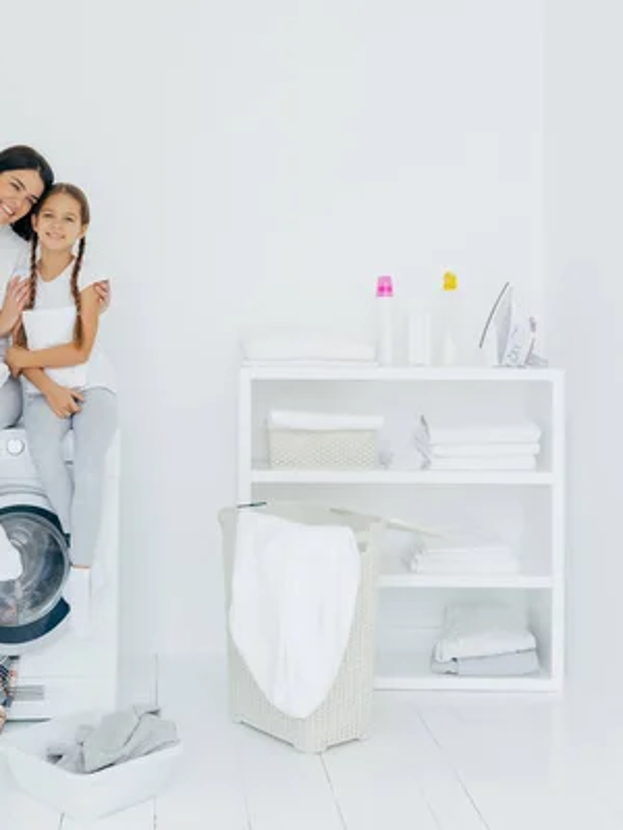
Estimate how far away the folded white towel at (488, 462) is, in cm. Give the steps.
Edges: (425, 462), (537, 462)
Actual size ≈ 28.3 cm
Apparent size = 537 - 425 = 112 px
Focal length ≈ 1270 px
Distance = focal length * actual size / apparent size = 1270 * 28.3 / 112 = 320.9 cm
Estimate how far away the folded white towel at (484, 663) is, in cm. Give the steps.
Edges: (432, 670), (539, 661)
Actual size ≈ 27.0 cm
Apparent size = sqrt((539 - 432)^2 + (670 - 661)^2) = 107 px
Distance = focal length * actual size / apparent size = 1270 * 27.0 / 107 = 320.5 cm
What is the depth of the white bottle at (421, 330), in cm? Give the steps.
Edges: (420, 303), (419, 365)
Actual size ≈ 16.2 cm
Apparent size = sqrt((420 - 419)^2 + (365 - 303)^2) = 62 px
Distance = focal length * actual size / apparent size = 1270 * 16.2 / 62 = 331.8 cm
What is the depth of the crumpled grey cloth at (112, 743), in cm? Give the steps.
Edges: (48, 761), (171, 720)
Actual size ≈ 24.2 cm
Apparent size = sqrt((171 - 48)^2 + (761 - 720)^2) = 130 px
Distance = focal length * actual size / apparent size = 1270 * 24.2 / 130 = 236.4 cm
